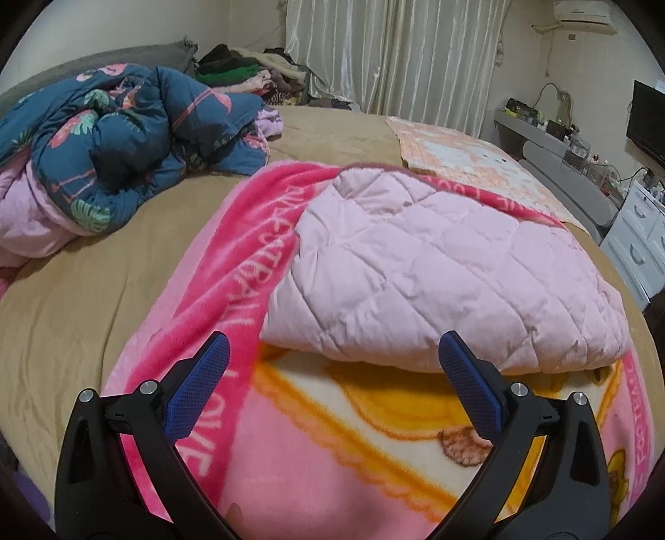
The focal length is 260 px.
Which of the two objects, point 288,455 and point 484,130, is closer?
point 288,455

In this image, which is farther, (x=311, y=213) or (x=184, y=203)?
(x=184, y=203)

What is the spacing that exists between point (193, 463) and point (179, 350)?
4.98 inches

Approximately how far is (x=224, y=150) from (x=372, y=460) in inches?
28.08

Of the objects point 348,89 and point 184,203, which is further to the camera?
point 348,89

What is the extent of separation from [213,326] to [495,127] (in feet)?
10.35

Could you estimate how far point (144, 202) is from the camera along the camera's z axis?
1.640 ft

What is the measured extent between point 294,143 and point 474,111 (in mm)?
2335

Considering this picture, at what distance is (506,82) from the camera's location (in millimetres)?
1739

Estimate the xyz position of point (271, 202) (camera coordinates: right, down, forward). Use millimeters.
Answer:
(-117, -118, 475)

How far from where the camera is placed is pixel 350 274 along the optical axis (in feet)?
0.75

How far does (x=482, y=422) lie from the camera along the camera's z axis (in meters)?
0.06

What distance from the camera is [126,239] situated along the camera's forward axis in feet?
1.32

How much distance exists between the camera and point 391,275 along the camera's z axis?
0.23 metres

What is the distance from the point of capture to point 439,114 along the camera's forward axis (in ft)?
7.09

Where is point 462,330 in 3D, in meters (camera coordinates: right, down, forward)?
(0.116, 0.059, 0.201)

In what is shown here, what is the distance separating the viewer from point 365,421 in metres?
0.21

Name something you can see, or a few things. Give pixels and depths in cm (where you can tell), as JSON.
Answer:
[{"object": "tan bed", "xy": [92, 299]}, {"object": "pale curtains", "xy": [395, 54], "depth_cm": 174.0}, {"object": "rumpled navy floral quilt", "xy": [121, 141]}, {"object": "folded pale pink quilted garment", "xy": [437, 270], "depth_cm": 22.7}, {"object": "bright pink fleece blanket", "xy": [233, 266], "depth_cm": 34.6}]
